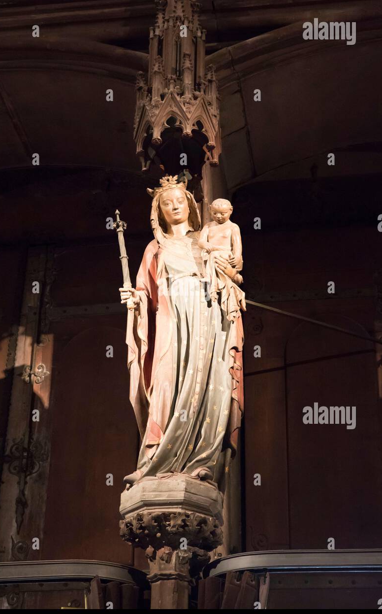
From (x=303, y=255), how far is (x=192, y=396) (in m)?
2.93

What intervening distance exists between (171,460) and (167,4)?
12.1ft

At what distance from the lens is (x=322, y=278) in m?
8.65

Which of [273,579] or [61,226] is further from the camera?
[61,226]

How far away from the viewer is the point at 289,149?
860 cm

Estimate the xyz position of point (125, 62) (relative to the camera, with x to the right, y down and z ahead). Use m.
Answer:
(-0.52, -1.93, 8.04)

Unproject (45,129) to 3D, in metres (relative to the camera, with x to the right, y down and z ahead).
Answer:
(-1.25, -1.52, 8.70)

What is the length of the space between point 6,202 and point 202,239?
3109mm

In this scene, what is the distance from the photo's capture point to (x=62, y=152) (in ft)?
29.4

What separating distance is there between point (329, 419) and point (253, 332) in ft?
3.28

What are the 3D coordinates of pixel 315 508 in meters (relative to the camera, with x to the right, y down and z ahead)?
(0.94, 1.52, 7.66)

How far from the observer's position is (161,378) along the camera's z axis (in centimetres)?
627

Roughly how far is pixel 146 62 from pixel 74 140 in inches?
47.4

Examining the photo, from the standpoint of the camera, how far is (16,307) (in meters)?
8.90

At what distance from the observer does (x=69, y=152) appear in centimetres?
897

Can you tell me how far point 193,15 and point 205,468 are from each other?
3.69 meters

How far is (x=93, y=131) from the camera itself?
865cm

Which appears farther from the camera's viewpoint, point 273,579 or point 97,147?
point 97,147

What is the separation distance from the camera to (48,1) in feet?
27.2

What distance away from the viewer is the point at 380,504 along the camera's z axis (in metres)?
7.59

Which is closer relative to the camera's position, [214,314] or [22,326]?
[214,314]
